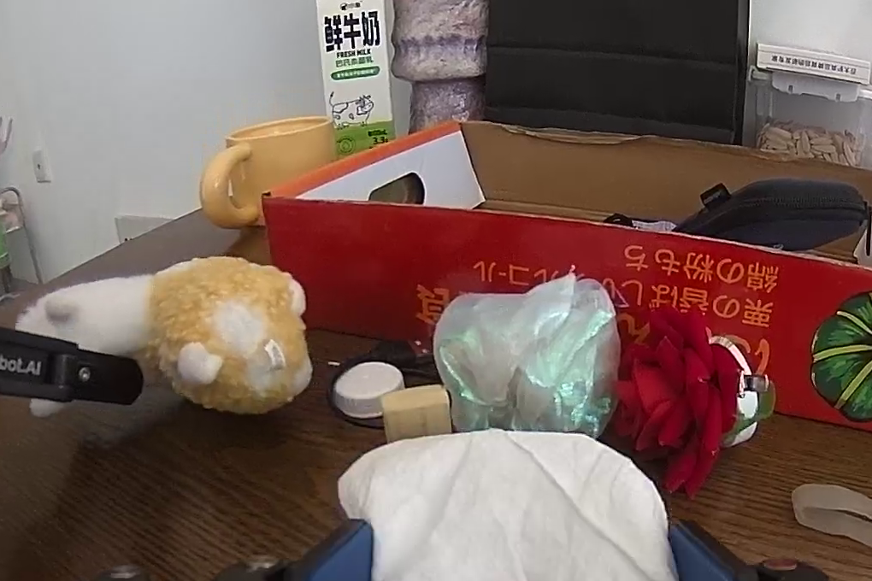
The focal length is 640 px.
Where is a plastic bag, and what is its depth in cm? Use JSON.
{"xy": [533, 360], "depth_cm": 19.8}
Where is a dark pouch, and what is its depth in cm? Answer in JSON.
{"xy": [789, 214], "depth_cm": 25.9}
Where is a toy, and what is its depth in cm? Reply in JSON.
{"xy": [220, 325], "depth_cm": 19.5}
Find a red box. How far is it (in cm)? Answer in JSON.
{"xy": [865, 330], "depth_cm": 21.4}
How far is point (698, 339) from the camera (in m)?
0.196
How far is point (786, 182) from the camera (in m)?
0.263
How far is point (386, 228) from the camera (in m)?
0.266
